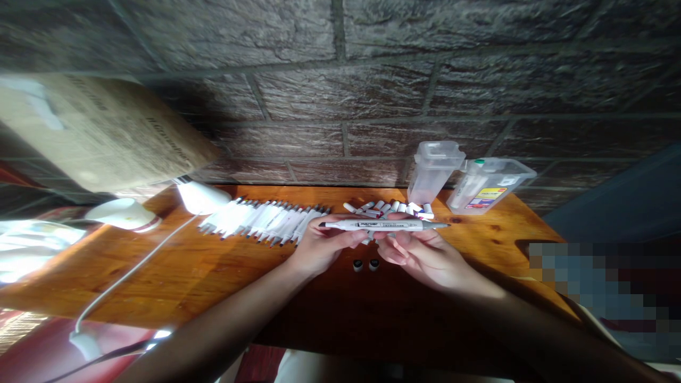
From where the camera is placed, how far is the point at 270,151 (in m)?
0.419

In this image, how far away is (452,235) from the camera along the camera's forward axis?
1.078 ft

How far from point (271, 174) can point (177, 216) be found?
0.257 m

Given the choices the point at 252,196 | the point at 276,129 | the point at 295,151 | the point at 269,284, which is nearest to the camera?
the point at 269,284

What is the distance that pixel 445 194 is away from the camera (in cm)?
45.0

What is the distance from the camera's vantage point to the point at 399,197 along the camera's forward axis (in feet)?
1.402

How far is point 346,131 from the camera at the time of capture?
0.356 metres

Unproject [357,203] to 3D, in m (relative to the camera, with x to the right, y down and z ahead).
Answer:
(0.034, 0.034, 0.415)

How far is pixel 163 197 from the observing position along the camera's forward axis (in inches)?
18.24

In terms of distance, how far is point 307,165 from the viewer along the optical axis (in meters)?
0.450

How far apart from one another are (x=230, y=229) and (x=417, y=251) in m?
0.365

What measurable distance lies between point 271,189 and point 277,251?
0.809 feet

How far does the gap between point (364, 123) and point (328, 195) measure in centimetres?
24.0

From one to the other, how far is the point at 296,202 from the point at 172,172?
23.3 cm

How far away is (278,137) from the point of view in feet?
1.263

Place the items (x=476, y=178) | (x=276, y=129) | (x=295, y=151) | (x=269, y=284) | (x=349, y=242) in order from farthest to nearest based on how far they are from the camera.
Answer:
(x=295, y=151)
(x=276, y=129)
(x=476, y=178)
(x=269, y=284)
(x=349, y=242)

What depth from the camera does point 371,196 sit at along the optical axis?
43.8cm

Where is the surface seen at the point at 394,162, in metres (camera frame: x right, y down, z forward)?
(0.123, -0.099, 0.411)

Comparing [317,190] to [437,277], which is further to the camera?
[317,190]

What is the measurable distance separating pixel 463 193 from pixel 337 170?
29.1 cm

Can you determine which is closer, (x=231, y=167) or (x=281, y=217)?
(x=281, y=217)

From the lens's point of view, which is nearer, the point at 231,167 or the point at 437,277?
the point at 437,277

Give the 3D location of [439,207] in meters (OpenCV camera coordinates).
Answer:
(0.220, 0.042, 0.389)
